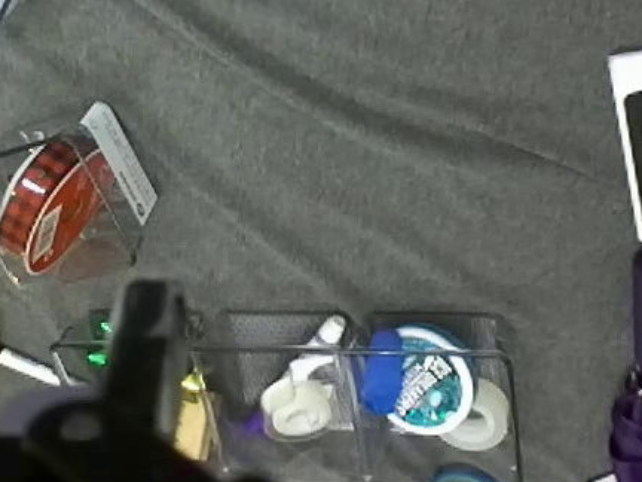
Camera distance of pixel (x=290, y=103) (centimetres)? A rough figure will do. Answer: Somewhere near 71 centimetres.
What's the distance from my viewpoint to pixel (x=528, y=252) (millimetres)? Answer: 729 millimetres or so.
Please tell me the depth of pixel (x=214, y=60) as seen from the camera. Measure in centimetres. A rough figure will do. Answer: About 70 centimetres from the camera.
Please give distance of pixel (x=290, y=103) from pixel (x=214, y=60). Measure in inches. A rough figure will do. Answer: ~2 inches
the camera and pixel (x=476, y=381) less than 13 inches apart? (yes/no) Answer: No.
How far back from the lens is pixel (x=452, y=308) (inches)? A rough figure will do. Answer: 30 inches, roughly.
